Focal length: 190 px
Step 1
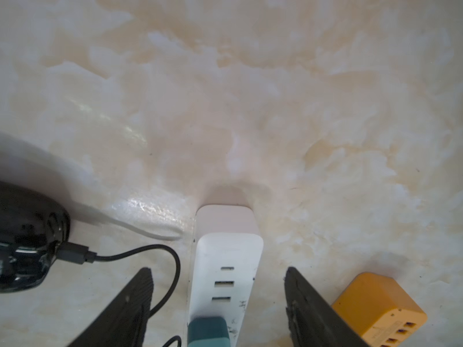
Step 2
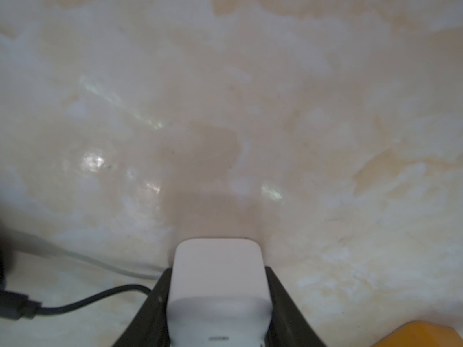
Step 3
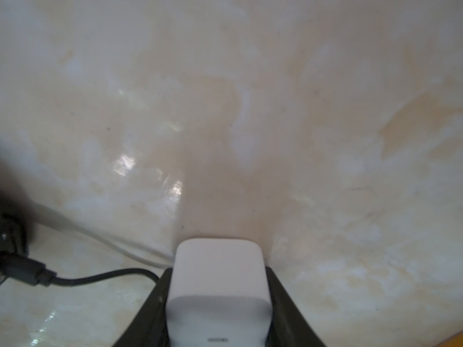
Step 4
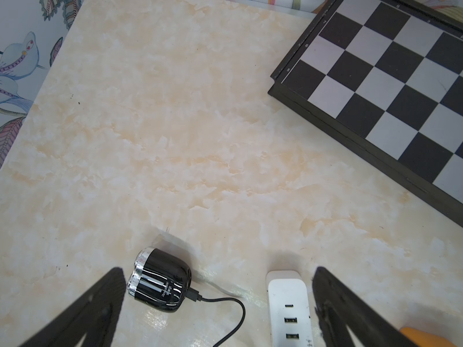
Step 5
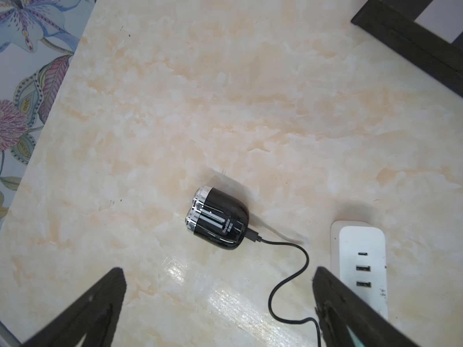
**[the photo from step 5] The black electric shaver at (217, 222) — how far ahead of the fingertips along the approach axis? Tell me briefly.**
Approx. 105 millimeters.

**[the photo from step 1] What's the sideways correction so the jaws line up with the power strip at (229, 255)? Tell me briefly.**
Roughly 6 millimeters right for the power strip at (229, 255).

